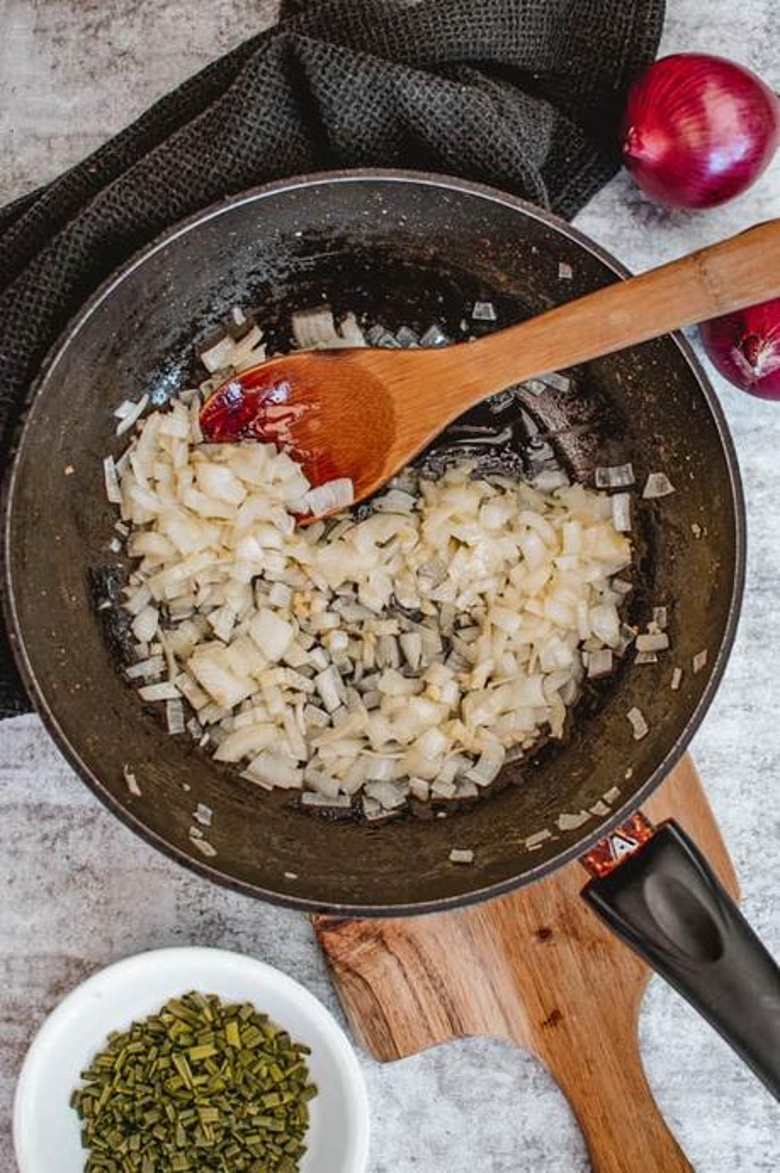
Distance (the red accent on pan handle at (619, 845), the white ceramic bowl at (150, 997)) ... 7.8 in
lens-to-red accent on pan handle at (619, 845) distance ... 28.1 in
the spot at pixel (524, 169) ↔ the spot at pixel (276, 70) distance ... 3.9 in
measured depth of the white ceramic bowl at (150, 997) ... 30.0 in
the spot at pixel (768, 328) → the spot at pixel (573, 730) length ... 6.7 in
the spot at pixel (276, 70) observed depth ... 28.1 in
